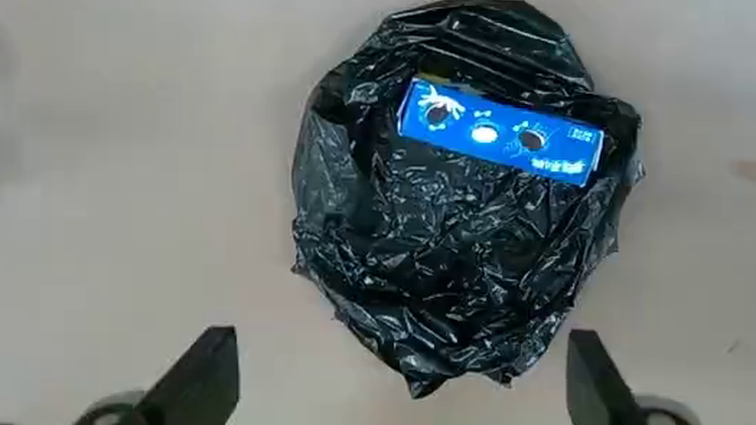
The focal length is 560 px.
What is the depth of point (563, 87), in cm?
50.2
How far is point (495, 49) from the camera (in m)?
0.499
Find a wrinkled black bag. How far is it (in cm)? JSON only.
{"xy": [453, 260], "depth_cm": 58.6}
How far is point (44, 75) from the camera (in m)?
0.548
